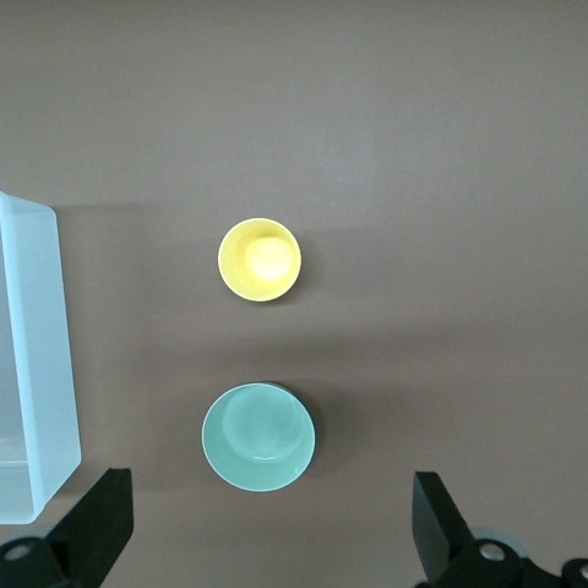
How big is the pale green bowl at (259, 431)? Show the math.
Physical size ≈ 12.2 cm
Edge pixels: (202, 437), (314, 437)
Size in pixels = 314 − 202 = 112 px
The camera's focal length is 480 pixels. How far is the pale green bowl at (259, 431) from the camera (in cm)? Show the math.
Distance from the camera = focal length × physical size ÷ size in pixels = 480 × 12.2 ÷ 112 = 52.3 cm
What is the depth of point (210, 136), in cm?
50.9
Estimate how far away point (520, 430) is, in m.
0.535
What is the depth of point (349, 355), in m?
0.532
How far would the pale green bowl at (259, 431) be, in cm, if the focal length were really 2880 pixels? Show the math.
Distance from the camera = focal length × physical size ÷ size in pixels = 2880 × 12.2 ÷ 112 = 313.7 cm
